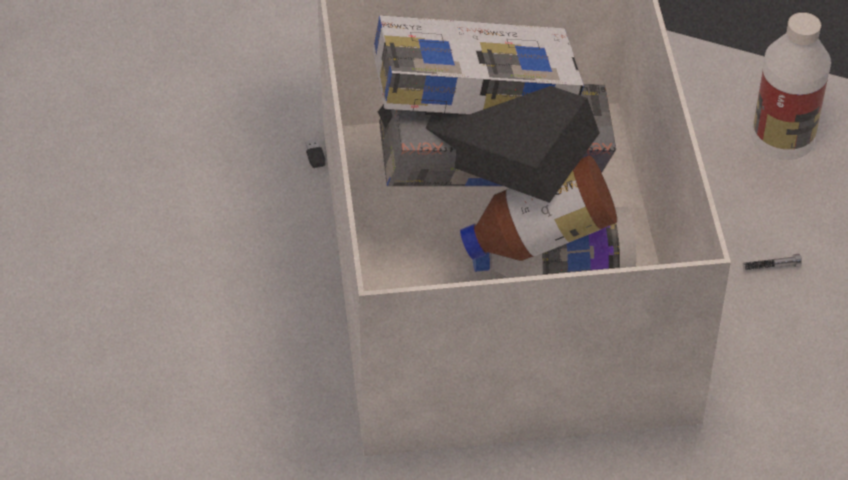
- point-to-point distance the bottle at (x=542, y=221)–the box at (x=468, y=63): 0.5 feet
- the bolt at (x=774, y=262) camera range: 6.5 feet
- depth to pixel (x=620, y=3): 6.7 feet
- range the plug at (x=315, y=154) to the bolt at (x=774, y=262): 1.5 feet
